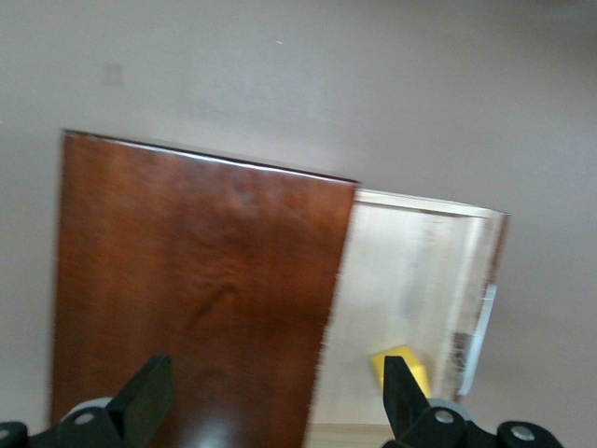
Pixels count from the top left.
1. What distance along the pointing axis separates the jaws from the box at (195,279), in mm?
166mm
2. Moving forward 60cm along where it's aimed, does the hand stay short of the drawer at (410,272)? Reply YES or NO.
NO
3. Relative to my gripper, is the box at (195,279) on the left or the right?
left
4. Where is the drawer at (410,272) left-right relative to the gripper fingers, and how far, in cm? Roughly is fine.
15cm right
